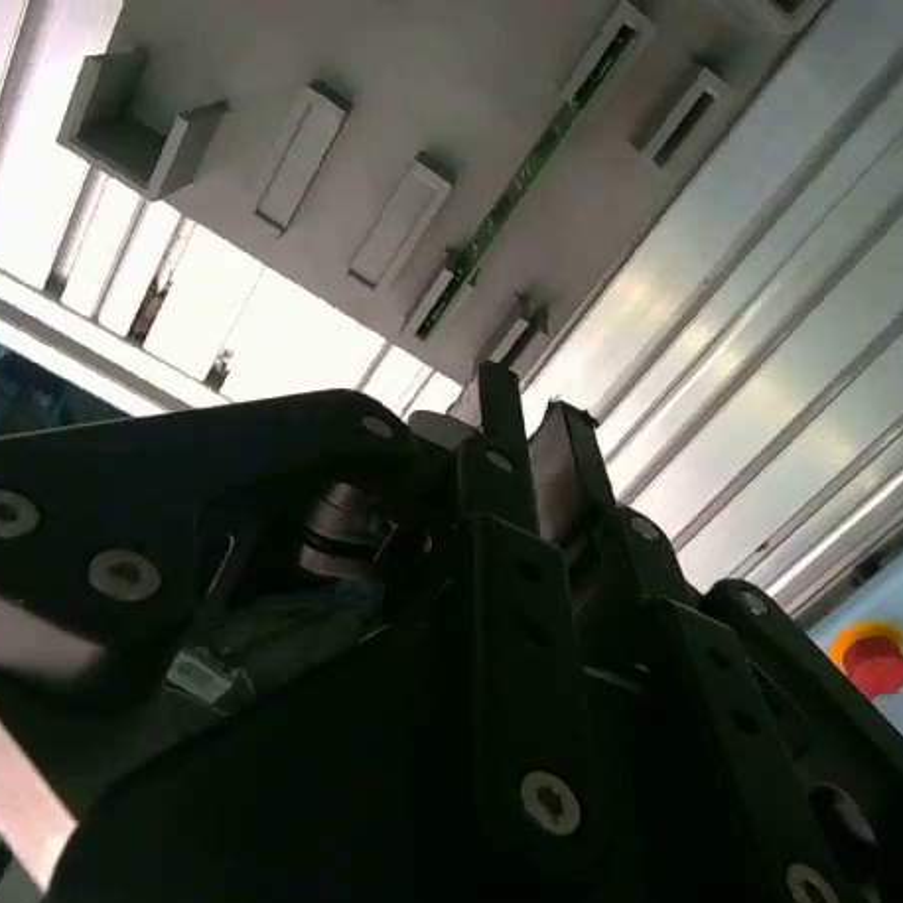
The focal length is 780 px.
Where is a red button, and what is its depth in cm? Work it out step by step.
Position in the image: (878, 665)
Endpoints: (861, 639), (892, 693)
Span in the image = sqrt((892 - 861)**2 + (693 - 639)**2) = 62 px
Real span ~ 3.0 cm
Distance = focal length * real span / span in the image = 780 * 3.0 / 62 = 37.7 cm
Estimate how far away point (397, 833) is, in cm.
6.6
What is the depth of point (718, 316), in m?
0.340
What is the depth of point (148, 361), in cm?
36.4
